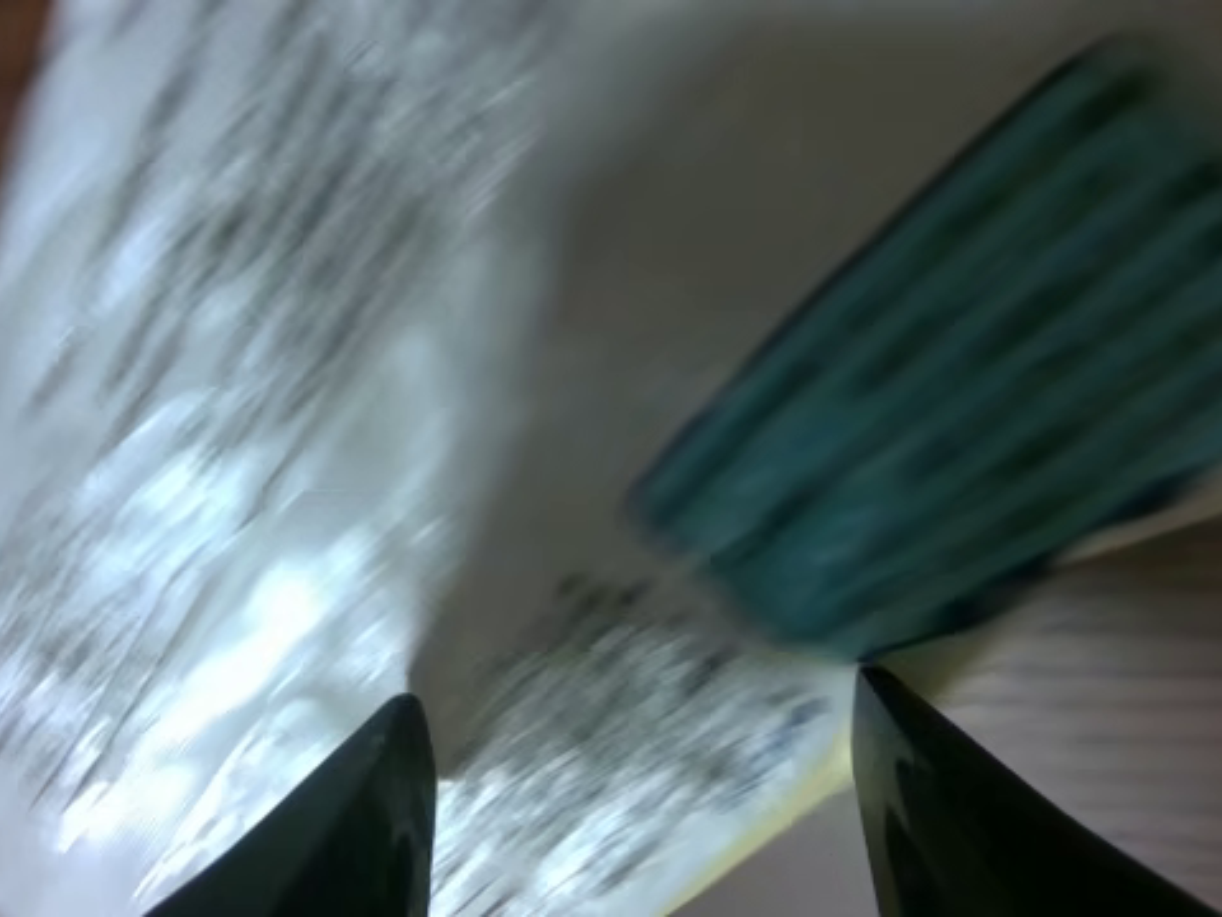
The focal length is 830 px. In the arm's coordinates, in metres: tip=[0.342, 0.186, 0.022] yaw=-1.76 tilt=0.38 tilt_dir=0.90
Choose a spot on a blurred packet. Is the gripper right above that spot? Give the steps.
Blurred packet: at (301, 383)
Going straight down, the gripper lands at: (692, 640)
Offset right in the picture ≈ -0.067 m
Offset up in the picture ≈ 0.034 m
Picture right, in the arm's axes = (cos(yaw), sin(yaw)) = (cos(-1.76), sin(-1.76)) = (-0.188, -0.982)
Picture up, in the arm's axes = (-sin(yaw), cos(yaw)) = (0.982, -0.188)
Move = offset right × picture right + offset up × picture up = -0.067 × (-0.188, -0.982) + 0.034 × (0.982, -0.188) = (0.046, 0.059) m
Goal = tip + move = (0.342, 0.186) + (0.046, 0.059) = (0.388, 0.245) m
Length of the move = √(0.046² + 0.059²) = 0.075 m
Lined up (within 0.02 m)? 0.075 ≥ 0.02, so no
